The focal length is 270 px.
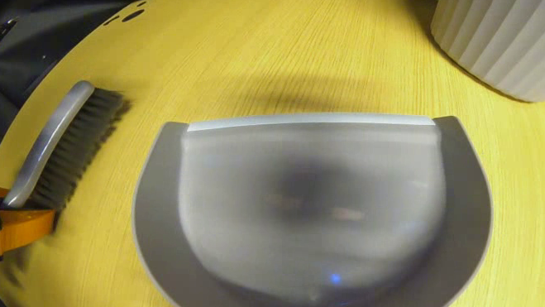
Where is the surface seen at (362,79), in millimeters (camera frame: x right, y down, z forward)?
(84, -86, 241)

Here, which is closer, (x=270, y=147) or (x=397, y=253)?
(x=397, y=253)

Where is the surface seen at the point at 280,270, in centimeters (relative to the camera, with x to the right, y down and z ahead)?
(0.4, 7.7, 14.2)

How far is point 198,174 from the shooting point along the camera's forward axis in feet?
0.590

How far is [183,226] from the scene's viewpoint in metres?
0.163

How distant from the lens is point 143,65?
1.009ft

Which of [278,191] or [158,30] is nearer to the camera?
[278,191]

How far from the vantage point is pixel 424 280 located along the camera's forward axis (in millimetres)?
111

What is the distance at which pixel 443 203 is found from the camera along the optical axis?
0.139 metres

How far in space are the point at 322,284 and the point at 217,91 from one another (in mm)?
214

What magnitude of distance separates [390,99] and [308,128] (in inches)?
4.20

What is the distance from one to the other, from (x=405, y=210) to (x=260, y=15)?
0.333 m

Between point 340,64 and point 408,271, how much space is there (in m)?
0.224

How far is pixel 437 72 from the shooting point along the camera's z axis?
0.240 m

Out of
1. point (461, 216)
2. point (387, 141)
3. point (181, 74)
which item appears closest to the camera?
point (461, 216)

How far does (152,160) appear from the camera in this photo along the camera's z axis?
0.533 ft

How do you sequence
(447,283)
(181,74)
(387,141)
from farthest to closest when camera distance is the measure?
(181,74)
(387,141)
(447,283)

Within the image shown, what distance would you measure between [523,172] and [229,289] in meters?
0.279

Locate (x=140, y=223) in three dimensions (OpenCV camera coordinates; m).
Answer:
(-0.077, 0.041, 0.134)

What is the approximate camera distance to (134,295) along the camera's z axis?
0.166 m

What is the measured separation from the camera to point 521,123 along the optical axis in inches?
7.70

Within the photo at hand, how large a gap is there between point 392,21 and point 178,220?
1.190 feet
